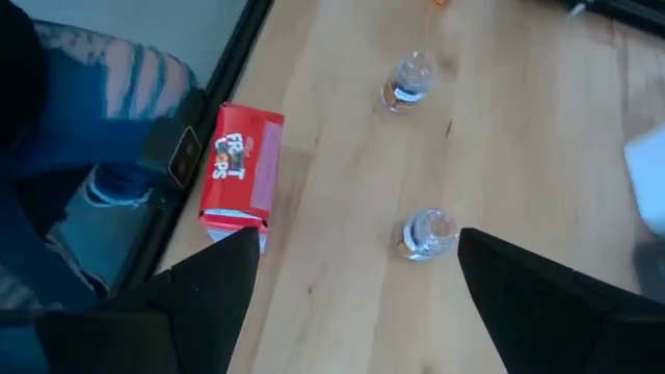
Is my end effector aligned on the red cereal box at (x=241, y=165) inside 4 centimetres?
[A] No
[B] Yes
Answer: A
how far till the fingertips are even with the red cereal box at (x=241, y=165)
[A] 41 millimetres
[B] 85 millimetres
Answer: B
